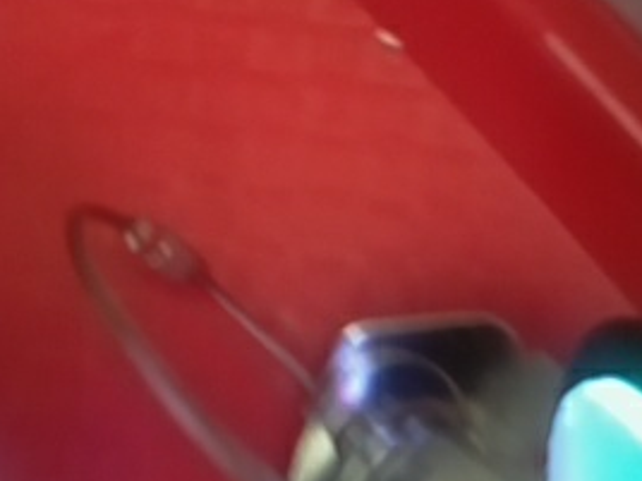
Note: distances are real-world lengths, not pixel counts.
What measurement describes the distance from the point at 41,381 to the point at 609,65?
8.0cm

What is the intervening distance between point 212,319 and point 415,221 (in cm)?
2.9

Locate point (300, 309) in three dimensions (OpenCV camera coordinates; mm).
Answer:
(-3, 9, 102)

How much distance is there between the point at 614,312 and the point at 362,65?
1.83 inches

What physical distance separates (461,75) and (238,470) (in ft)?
0.19

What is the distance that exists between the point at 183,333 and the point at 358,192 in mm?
29

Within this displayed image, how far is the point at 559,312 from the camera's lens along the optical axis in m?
0.10

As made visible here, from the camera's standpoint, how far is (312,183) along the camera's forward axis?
0.10 meters

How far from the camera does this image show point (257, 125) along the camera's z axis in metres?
0.10

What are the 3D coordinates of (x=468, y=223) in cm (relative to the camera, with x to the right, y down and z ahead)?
(1.9, -0.2, 10.6)

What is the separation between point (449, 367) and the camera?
3.76 inches

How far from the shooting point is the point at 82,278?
0.10 meters

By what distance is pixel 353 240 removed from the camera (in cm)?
10.4

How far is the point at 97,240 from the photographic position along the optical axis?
0.10 m

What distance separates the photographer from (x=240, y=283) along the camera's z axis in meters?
0.10

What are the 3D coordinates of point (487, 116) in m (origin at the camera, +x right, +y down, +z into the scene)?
(0.022, -0.016, 0.106)

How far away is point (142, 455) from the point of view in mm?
97

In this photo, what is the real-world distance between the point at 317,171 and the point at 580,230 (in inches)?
1.39
